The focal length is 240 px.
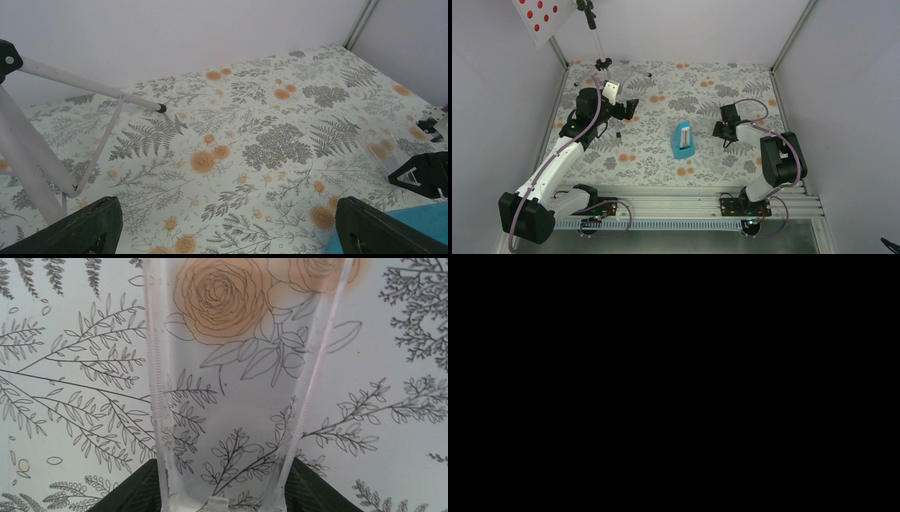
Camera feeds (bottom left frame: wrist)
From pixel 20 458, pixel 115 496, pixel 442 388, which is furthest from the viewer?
pixel 20 458

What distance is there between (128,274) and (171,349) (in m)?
0.04

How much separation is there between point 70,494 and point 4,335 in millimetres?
80

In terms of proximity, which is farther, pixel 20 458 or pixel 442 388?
pixel 20 458

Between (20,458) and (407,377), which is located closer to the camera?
(407,377)

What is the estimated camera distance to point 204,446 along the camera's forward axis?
3.96 inches

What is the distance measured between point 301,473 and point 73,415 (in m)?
0.10

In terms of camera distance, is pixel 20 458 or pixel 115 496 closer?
pixel 115 496

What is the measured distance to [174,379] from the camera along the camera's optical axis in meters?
0.10

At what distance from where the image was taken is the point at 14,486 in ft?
0.37

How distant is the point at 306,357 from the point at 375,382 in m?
0.03

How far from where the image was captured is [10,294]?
11.1 cm

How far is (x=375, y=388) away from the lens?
0.09 meters

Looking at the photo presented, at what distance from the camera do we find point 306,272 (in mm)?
94

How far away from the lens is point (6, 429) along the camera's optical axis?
0.369 feet

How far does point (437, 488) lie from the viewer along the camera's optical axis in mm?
90

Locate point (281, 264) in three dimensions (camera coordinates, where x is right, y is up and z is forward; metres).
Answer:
(0.023, 0.047, 0.095)

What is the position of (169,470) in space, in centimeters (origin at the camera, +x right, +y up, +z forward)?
(-2.3, -3.6, 10.3)

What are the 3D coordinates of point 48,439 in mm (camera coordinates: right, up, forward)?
(-81, -25, 110)

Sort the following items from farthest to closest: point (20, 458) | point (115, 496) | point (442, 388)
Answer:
point (20, 458), point (442, 388), point (115, 496)

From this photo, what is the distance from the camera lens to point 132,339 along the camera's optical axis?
104 millimetres

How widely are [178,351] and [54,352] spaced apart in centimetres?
5.8

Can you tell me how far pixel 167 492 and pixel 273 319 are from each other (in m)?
0.08
